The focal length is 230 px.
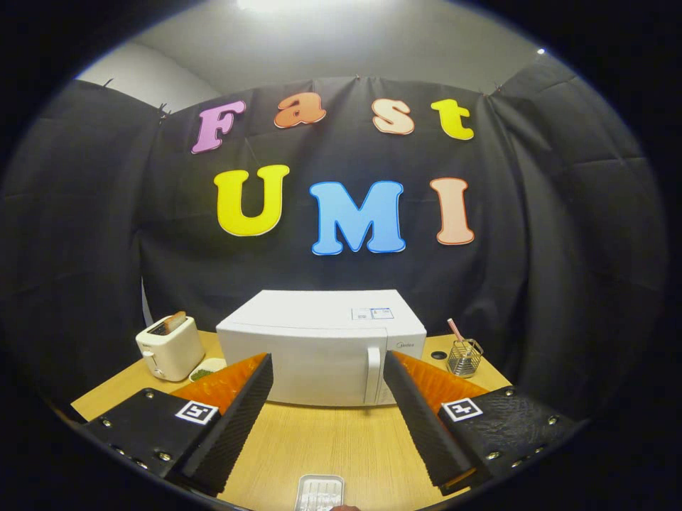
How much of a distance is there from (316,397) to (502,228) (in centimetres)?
86.1

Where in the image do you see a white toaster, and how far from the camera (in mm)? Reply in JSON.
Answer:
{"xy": [171, 348], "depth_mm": 425}

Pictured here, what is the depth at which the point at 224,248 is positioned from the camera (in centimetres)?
81.8

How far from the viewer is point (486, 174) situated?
0.77 m

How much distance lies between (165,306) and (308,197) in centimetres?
84.7

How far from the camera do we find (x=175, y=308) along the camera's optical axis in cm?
81.2

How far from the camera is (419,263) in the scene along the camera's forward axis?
0.82 meters

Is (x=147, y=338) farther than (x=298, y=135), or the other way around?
(x=298, y=135)

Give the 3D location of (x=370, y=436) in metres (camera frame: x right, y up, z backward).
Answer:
(0.062, -0.393, -0.306)

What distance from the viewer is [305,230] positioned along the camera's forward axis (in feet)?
2.70

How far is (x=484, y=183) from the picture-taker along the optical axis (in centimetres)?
78.0

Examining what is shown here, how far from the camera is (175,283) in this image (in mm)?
806

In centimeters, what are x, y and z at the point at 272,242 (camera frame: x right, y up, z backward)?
(-25.0, 5.7, -82.4)

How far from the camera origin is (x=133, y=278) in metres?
0.73

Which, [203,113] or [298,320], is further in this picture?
[203,113]

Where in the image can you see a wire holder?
(464, 357)

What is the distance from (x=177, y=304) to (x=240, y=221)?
0.51 metres

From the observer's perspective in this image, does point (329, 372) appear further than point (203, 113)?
No

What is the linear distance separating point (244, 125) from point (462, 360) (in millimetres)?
1266
